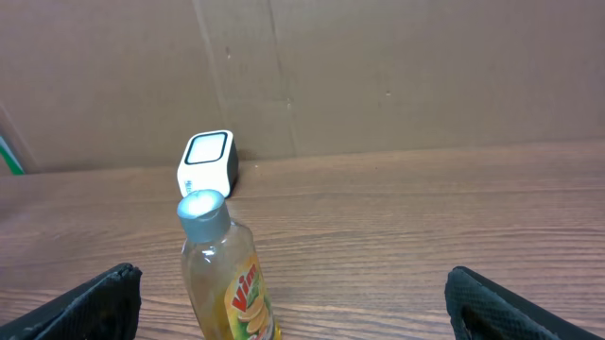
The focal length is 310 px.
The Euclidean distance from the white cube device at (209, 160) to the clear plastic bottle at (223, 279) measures 13.7 inches.
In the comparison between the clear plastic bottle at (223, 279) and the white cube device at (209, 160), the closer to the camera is the clear plastic bottle.
